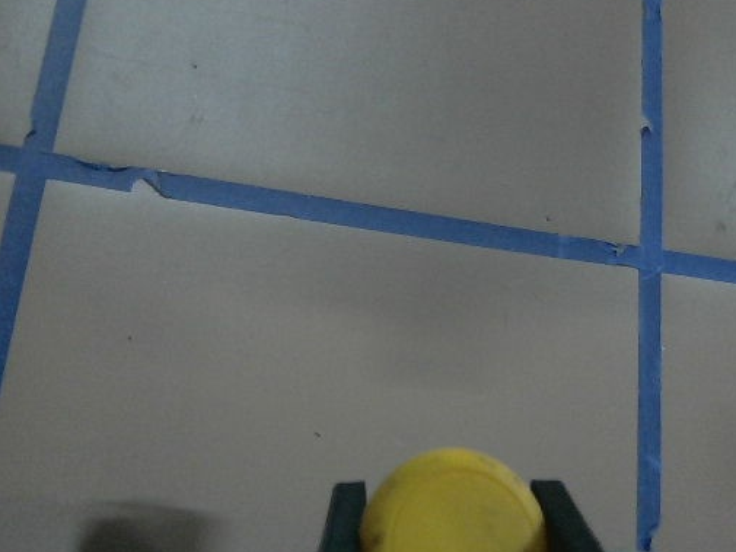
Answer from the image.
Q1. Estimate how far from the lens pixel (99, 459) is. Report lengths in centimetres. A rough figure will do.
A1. 23 centimeters

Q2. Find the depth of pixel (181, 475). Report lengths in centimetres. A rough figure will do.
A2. 23 centimeters

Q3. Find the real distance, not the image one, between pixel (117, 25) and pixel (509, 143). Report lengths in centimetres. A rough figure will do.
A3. 16 centimeters

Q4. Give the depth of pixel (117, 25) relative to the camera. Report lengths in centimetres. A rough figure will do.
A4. 27 centimeters

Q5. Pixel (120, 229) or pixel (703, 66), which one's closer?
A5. pixel (120, 229)

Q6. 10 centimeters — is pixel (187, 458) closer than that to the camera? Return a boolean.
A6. false

